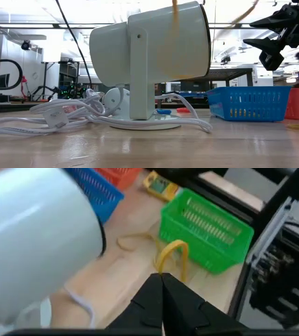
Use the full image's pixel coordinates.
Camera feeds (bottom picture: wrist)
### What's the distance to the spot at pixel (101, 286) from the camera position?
~30.7 centimeters

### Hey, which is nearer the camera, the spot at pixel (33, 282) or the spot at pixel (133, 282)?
the spot at pixel (33, 282)

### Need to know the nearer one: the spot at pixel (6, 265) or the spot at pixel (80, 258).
the spot at pixel (6, 265)

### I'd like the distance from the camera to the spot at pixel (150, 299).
~7.7 centimeters

